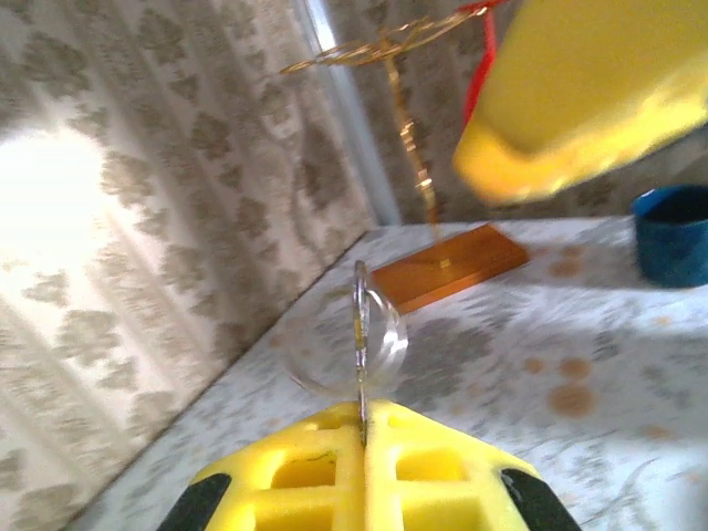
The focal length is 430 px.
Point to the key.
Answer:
(361, 332)

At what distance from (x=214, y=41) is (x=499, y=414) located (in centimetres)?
62.0

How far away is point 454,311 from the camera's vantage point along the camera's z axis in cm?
56.7

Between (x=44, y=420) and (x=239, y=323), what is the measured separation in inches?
10.52

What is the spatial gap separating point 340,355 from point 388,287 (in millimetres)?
132

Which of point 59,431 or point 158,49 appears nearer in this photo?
point 59,431

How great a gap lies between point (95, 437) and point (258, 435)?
0.198 meters

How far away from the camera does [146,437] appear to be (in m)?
0.554

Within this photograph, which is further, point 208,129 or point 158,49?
point 208,129

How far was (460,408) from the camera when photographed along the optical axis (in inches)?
16.92

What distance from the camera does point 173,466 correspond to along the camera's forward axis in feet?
1.638

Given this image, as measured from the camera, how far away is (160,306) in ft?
1.872

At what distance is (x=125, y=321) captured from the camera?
1.758 ft

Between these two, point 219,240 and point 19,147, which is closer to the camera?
point 19,147

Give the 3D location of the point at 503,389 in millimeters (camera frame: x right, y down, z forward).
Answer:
(146, 124, 430)

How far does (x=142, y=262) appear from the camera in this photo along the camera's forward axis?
0.551 meters

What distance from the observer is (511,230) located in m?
0.689

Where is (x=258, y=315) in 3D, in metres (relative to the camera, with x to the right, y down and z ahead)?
(-0.160, 0.080, 0.692)
